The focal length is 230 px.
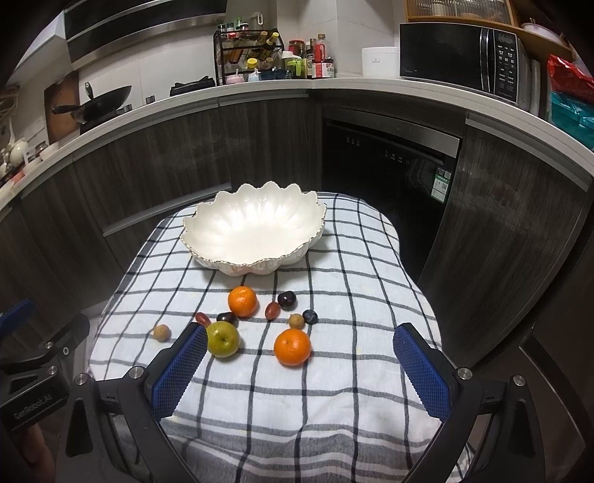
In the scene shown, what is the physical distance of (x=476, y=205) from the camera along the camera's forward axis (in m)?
0.395

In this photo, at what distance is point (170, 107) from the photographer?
54.1 centimetres

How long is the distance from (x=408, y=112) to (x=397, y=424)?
25.55 inches

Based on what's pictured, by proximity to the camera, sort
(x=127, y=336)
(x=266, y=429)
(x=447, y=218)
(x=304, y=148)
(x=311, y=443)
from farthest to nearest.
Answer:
(x=304, y=148) → (x=447, y=218) → (x=127, y=336) → (x=266, y=429) → (x=311, y=443)

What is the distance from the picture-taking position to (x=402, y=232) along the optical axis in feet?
2.197

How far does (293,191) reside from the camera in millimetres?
508

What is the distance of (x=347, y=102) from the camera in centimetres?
64.4

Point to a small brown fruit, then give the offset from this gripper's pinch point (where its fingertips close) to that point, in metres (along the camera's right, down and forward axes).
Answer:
(162, 333), offset (-0.202, 0.076, 0.148)

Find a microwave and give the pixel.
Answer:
(460, 60)

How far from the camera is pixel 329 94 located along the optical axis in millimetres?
704

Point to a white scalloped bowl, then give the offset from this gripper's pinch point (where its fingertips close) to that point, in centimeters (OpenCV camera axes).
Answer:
[253,230], offset (-10.3, -9.1, 35.5)

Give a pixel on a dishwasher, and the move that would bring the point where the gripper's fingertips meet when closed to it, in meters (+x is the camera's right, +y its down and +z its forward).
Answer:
(390,178), offset (0.273, -0.272, 0.503)

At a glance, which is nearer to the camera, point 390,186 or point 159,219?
point 390,186

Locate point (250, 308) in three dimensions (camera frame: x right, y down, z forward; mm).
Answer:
(-71, 75, 314)

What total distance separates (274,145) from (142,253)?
2.122 ft

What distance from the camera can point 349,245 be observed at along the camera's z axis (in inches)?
17.25

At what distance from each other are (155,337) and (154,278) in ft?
0.497

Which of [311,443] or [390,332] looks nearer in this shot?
[311,443]

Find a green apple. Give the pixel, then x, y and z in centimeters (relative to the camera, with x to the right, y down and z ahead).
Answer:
(223, 339), at (-9.4, 10.1, 25.6)

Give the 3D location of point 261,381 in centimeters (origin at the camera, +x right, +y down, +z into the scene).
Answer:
(-4.8, 15.2, 24.7)

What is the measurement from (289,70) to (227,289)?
3.081 ft

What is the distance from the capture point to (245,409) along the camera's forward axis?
0.216 metres
